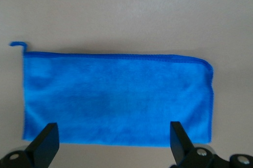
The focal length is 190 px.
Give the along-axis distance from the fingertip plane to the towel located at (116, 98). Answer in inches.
5.0
